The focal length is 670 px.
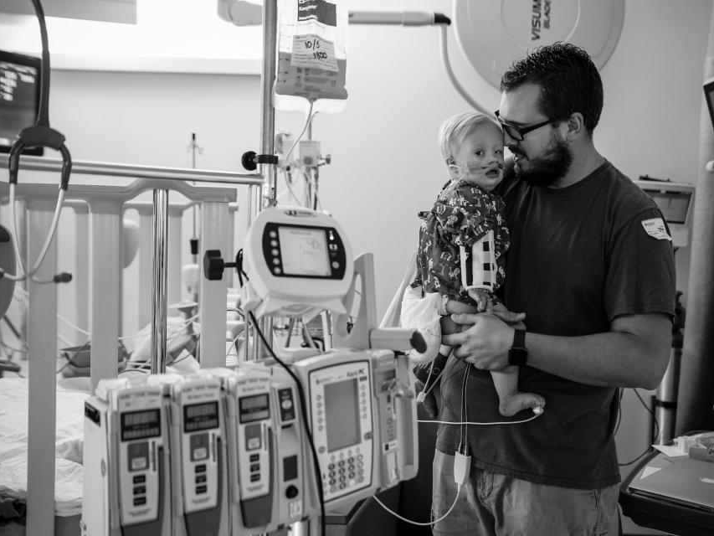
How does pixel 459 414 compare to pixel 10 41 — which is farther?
pixel 10 41

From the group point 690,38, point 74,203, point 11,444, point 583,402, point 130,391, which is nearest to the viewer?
point 130,391

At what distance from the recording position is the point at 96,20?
11.4 feet

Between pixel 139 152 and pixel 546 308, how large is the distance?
2.65m

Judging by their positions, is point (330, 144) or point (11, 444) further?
point (330, 144)

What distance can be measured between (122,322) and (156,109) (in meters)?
1.12

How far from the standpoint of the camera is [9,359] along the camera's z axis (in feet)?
10.1

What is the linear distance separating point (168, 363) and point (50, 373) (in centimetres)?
88

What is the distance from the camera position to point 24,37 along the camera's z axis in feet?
11.8

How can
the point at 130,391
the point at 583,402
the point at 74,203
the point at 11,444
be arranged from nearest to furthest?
the point at 130,391 < the point at 583,402 < the point at 11,444 < the point at 74,203

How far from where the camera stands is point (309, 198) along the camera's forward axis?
3.06 meters

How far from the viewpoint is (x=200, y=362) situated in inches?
66.9

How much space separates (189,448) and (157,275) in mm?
696

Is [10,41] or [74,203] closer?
[74,203]

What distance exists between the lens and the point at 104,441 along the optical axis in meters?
1.01

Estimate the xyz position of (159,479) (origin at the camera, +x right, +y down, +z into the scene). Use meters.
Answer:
(-0.30, 0.33, 1.04)

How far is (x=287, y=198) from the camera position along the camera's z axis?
3337mm

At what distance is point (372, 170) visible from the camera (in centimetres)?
343

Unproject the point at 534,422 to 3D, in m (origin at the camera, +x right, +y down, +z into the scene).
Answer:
(0.40, 0.35, 1.51)

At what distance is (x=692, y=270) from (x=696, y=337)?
0.27 meters

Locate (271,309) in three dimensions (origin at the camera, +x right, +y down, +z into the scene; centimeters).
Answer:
(-14, 7, 111)

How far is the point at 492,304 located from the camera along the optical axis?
5.12 feet

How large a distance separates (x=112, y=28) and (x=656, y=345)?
315cm
